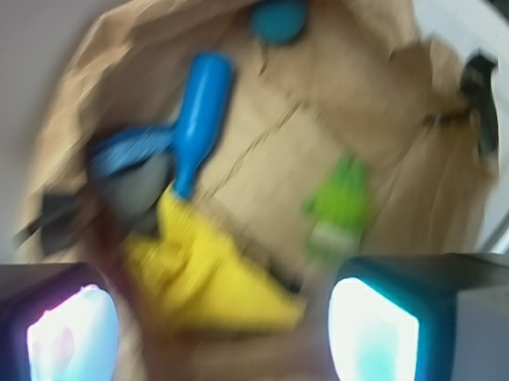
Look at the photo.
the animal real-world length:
3 inches
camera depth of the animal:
8 inches
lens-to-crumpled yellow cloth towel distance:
9 inches
